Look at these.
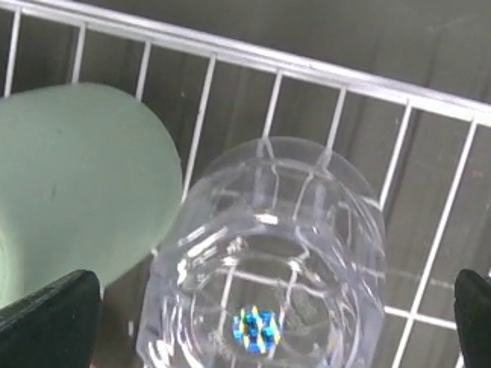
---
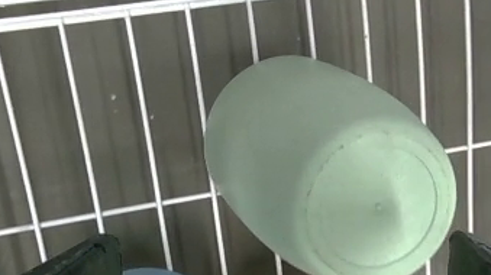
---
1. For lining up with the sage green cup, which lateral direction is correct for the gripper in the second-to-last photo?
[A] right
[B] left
B
